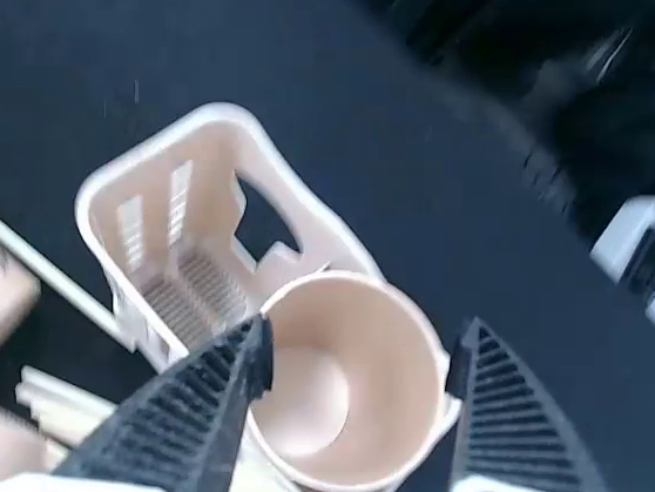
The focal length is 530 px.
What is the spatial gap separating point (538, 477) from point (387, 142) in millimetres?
354

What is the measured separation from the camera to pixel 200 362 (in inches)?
4.28

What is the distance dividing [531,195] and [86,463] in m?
0.428

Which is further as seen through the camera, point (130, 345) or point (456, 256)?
point (456, 256)

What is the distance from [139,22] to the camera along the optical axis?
377 mm

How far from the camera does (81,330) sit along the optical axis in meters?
0.320

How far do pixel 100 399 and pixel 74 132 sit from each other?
0.170m

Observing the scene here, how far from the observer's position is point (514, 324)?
16.14 inches

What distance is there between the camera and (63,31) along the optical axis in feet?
1.174

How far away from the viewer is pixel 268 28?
410 millimetres

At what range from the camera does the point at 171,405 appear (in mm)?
95

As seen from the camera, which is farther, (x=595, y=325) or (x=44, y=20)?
(x=595, y=325)

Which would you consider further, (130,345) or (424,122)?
(424,122)

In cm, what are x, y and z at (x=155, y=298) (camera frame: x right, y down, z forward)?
(-11.0, 3.4, 33.6)

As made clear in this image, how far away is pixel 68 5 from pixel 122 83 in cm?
6.9

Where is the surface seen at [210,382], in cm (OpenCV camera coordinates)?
(-2.3, 2.7, 10.5)

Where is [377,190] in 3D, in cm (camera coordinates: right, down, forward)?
(3.8, -4.2, 40.4)

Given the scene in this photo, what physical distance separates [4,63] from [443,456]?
0.394m

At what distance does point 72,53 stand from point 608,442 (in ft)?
1.557

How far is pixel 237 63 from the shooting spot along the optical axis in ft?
1.290

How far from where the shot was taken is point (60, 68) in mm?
350
